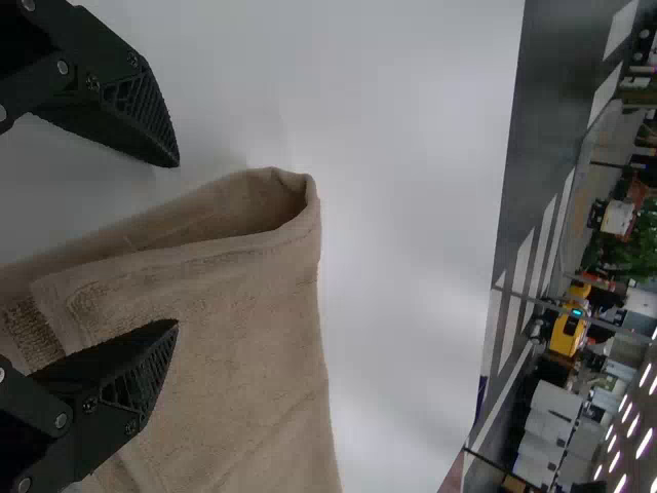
deeper object, pixel 449,461 vs pixel 407,211: pixel 449,461
front-most of pixel 632,475, pixel 25,180: pixel 25,180
pixel 613,422 distance from lens (centimeters): 820.0
depth to pixel 625,420 (centimeters): 791.8
distance from camera to pixel 398,275 (centimeters): 42.6
